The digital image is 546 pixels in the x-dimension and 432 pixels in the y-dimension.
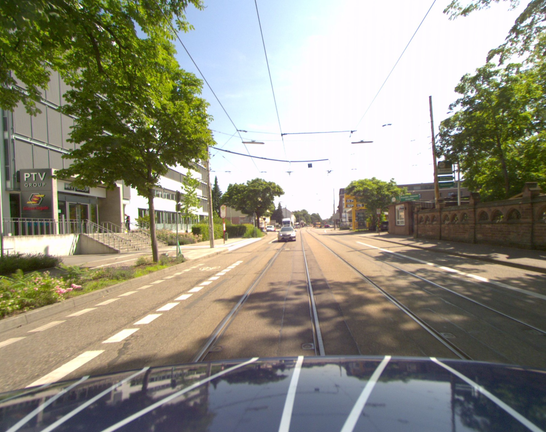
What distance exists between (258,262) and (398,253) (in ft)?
24.2

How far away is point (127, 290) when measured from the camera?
8.17m

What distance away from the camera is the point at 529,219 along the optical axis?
966 cm

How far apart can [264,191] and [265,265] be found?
2801cm

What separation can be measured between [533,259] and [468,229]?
17.1 ft

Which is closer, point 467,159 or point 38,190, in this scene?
point 467,159

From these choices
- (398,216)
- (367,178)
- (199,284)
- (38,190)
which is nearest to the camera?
(199,284)

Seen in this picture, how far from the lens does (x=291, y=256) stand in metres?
13.1

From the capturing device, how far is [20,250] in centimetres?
1434

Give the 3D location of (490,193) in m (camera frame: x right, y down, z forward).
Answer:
(15.00, -1.53, 16.13)

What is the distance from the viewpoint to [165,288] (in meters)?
8.00

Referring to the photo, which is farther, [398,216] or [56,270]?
[398,216]

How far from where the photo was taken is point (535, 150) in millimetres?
12390

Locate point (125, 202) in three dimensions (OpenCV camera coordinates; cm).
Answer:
(-1472, -131, 2828)

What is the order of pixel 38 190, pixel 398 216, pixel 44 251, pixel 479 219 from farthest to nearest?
1. pixel 398 216
2. pixel 38 190
3. pixel 44 251
4. pixel 479 219

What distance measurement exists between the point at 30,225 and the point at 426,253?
23.3 meters

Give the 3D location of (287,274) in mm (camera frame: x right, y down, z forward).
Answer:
(531, 1947, 8450)

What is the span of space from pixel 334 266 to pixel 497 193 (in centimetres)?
1471

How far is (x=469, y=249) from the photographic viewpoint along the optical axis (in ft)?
39.6

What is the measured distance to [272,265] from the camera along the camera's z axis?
1090 centimetres

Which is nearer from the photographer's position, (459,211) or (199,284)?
(199,284)

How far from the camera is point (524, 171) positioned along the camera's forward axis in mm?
12935

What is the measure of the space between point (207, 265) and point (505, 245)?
14074mm
